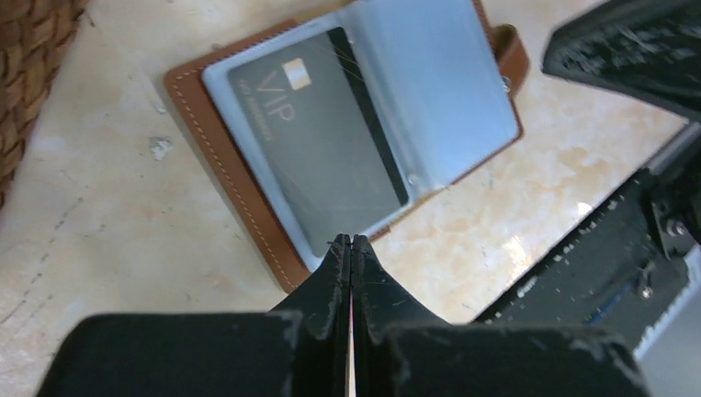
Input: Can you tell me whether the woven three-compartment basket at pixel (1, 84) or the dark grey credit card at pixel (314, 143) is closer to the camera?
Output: the woven three-compartment basket
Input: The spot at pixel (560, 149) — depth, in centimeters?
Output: 25.0 cm
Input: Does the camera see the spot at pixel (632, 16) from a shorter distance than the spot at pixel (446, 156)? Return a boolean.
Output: true
